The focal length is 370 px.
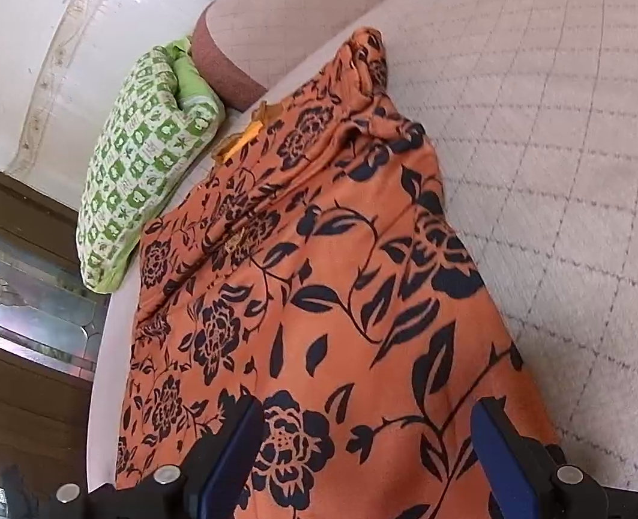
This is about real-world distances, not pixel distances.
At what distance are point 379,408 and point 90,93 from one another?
1.24 m

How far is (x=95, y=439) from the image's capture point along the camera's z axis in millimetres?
568

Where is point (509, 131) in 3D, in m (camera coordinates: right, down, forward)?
(0.114, -0.083, 0.199)

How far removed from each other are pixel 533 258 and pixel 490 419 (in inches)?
3.86

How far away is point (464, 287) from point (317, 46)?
57.9 centimetres

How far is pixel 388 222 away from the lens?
8.27 inches

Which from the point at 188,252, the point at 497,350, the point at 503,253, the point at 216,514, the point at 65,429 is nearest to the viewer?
the point at 216,514

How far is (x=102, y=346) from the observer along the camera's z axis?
75.9 centimetres

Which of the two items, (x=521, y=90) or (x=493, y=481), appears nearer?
(x=493, y=481)

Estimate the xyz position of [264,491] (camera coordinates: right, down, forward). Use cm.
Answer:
(-3.7, 14.1, 19.7)

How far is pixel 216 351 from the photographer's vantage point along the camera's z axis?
308 mm

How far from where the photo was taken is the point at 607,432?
0.318 feet

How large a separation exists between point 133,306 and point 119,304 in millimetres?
150

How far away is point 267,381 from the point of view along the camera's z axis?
228 mm

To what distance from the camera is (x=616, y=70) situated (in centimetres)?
15.2

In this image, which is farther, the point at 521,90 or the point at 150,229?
the point at 150,229

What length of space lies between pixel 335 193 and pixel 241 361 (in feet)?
0.47

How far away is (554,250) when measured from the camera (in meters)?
0.15

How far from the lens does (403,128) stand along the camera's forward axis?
0.804 ft

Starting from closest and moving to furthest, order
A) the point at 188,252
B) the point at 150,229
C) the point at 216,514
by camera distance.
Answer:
the point at 216,514
the point at 188,252
the point at 150,229

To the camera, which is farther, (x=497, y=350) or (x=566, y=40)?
(x=566, y=40)

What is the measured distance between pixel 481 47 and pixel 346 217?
0.640 ft

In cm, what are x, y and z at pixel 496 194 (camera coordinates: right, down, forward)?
(9.7, -3.8, 18.9)
